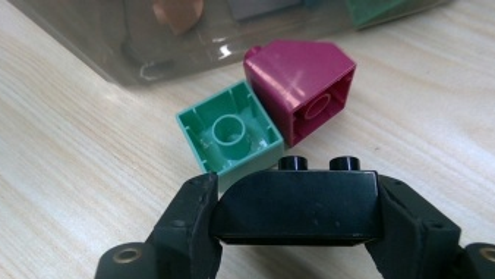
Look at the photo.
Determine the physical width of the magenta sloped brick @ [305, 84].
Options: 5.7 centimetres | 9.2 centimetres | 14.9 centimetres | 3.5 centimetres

3.5 centimetres

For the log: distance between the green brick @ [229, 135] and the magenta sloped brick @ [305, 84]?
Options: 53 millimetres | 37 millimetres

37 millimetres

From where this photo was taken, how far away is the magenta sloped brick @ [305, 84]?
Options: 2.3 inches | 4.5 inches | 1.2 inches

4.5 inches

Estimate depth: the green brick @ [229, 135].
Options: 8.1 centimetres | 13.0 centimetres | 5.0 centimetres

13.0 centimetres

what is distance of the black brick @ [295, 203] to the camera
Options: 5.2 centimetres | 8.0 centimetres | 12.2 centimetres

8.0 centimetres

